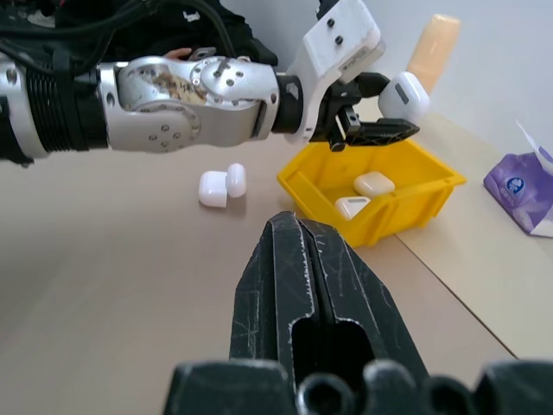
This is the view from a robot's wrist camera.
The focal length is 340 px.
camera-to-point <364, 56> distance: 238 mm
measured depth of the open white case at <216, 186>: 364 mm
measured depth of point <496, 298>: 342 mm
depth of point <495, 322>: 319 mm
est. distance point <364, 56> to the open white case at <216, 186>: 195 mm
